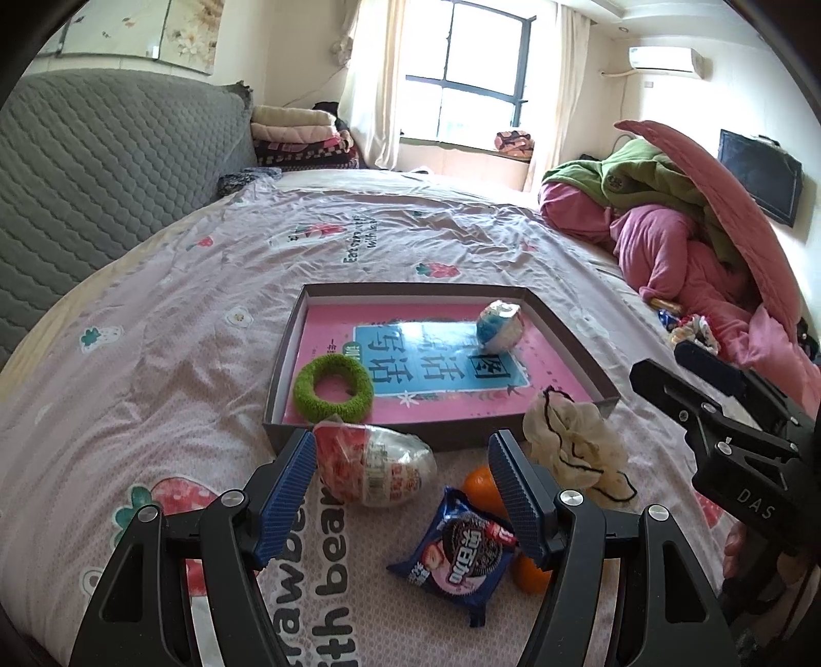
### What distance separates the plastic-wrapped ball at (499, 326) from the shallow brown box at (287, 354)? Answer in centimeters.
My estimate is 20.5 centimeters.

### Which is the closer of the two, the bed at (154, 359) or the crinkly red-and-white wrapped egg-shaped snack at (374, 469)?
Going with the crinkly red-and-white wrapped egg-shaped snack.

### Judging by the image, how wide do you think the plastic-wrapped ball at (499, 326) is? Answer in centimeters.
Somewhere near 4.9 centimeters.

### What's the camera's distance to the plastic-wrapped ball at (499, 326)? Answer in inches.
It's roughly 11.8 inches from the lens.

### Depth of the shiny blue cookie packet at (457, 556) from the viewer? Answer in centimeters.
Estimated at 15.1 centimeters.

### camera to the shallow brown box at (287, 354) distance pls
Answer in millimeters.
It's 281 millimeters away.

